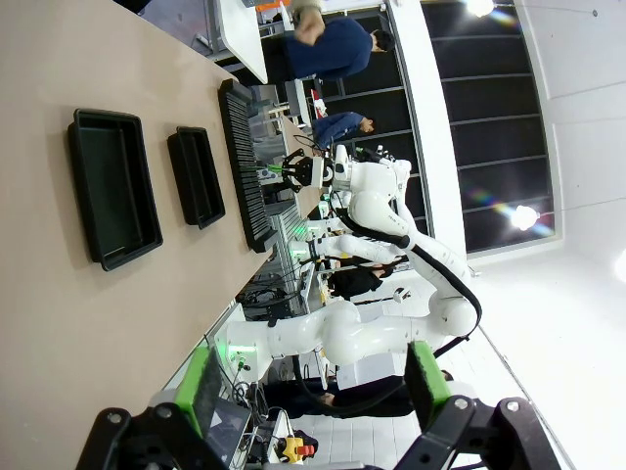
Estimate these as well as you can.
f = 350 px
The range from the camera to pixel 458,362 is 3.23 m.
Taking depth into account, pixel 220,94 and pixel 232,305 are 0.64 m apart.
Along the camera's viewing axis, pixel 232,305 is 1.09 m out.
